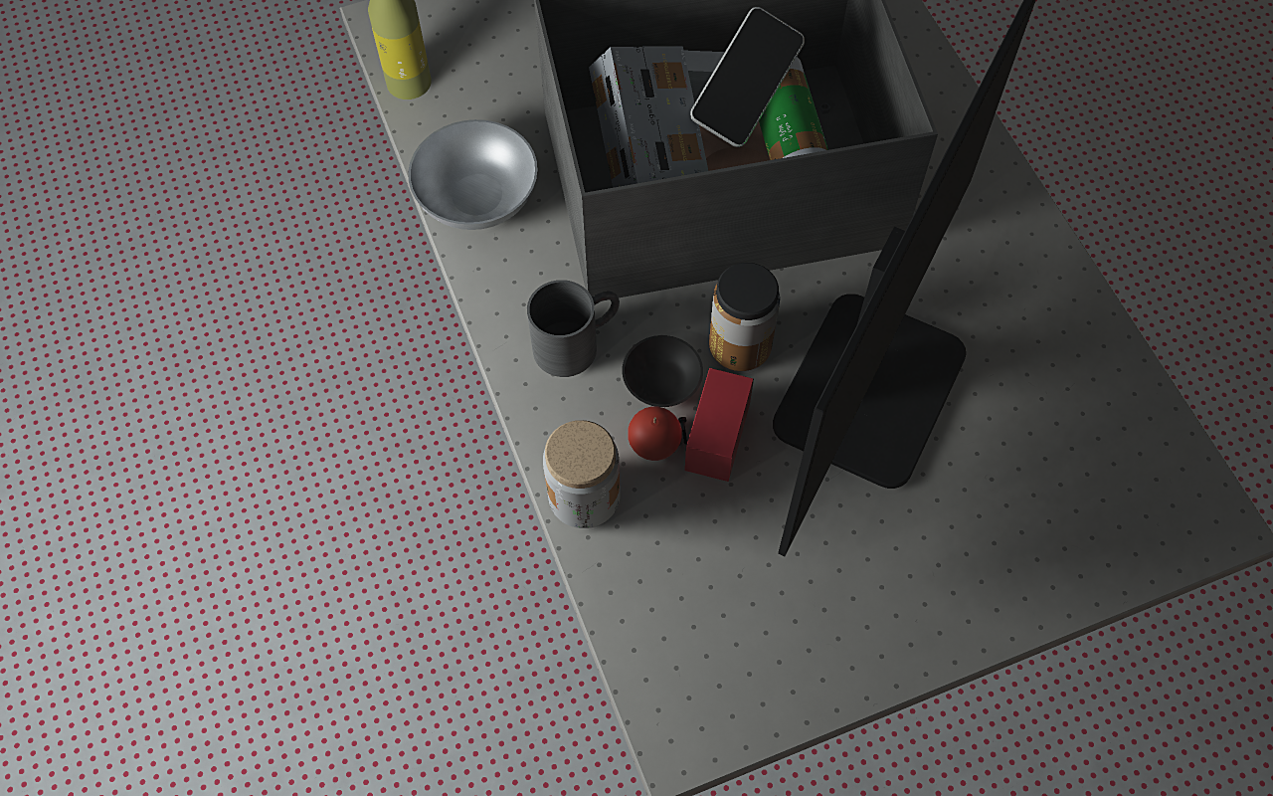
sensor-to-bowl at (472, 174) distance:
1.73 m
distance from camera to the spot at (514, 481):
2.35 m
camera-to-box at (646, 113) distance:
1.53 m
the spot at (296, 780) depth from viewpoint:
2.12 m
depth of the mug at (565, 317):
1.62 m
